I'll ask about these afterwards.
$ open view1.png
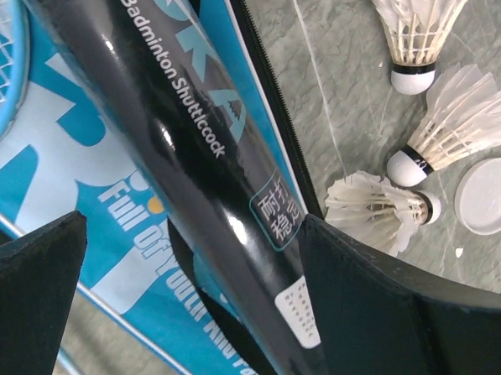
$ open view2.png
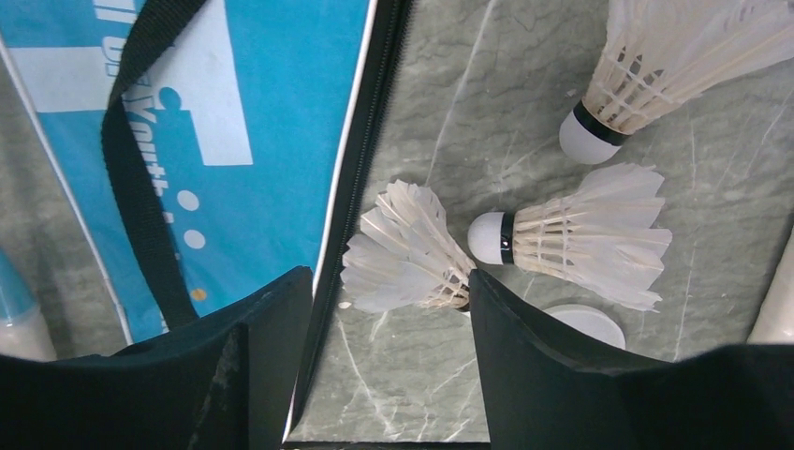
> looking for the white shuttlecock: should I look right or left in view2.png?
right
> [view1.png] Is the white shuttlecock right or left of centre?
right
